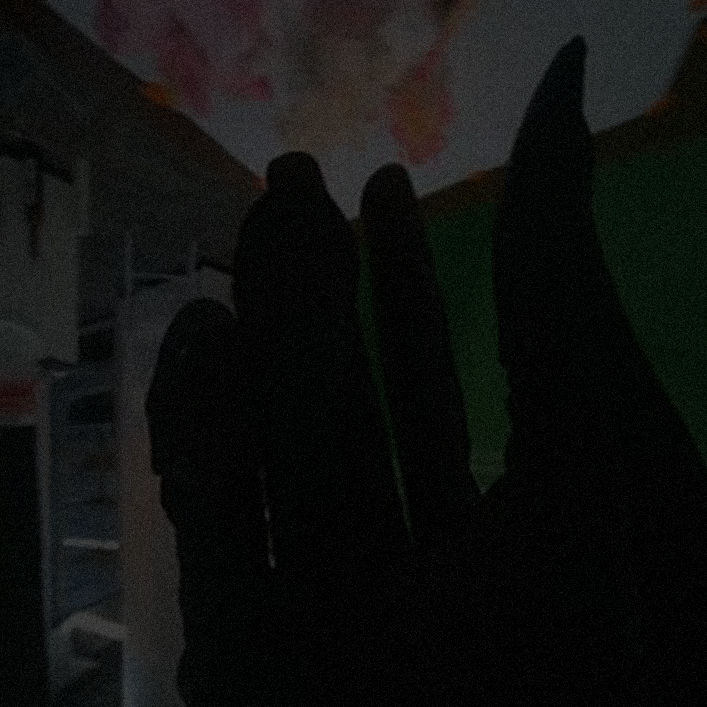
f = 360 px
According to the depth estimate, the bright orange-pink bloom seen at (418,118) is 25 centimeters from the camera.
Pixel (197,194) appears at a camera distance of 207 centimeters.
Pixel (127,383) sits 296 centimeters from the camera.
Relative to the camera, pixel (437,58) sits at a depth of 21 centimeters.
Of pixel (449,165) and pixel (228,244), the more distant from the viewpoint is pixel (228,244).
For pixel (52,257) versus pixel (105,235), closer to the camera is pixel (52,257).
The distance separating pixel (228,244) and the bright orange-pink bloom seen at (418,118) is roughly 256 centimeters.
